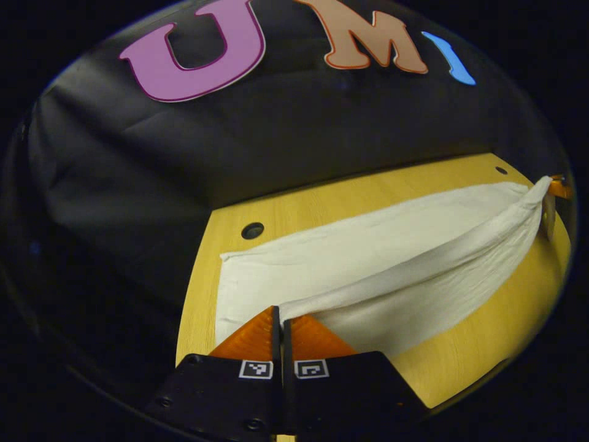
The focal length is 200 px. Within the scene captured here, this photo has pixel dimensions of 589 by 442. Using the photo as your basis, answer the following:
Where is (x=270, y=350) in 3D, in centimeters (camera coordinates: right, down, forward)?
(-1.0, 7.1, 7.5)

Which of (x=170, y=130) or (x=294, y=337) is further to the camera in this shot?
(x=170, y=130)

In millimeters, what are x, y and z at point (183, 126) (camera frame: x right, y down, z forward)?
(-189, -189, 265)

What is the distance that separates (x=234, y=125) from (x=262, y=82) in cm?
9.7

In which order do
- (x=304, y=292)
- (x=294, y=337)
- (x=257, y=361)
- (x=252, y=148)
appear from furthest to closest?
1. (x=252, y=148)
2. (x=304, y=292)
3. (x=294, y=337)
4. (x=257, y=361)

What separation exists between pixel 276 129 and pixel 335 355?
34.0 cm

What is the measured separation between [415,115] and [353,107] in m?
0.131

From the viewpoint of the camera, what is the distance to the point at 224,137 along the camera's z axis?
0.981 feet

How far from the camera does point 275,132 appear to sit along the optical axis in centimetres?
30.3

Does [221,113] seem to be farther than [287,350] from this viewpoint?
Yes

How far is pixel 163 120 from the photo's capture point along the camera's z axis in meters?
0.244

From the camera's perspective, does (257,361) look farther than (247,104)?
No

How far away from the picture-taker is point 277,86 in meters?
0.233

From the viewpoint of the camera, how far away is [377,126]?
0.297 m

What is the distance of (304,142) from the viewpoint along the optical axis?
32.3 centimetres

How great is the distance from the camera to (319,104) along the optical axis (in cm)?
26.2

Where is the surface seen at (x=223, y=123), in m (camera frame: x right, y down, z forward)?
(-0.117, -0.187, 0.276)

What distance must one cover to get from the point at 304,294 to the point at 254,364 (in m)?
0.175

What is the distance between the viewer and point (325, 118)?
285 mm

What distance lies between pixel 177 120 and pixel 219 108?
0.082 metres

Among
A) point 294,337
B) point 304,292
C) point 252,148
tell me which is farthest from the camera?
point 252,148

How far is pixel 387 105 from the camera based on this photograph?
25.8 centimetres
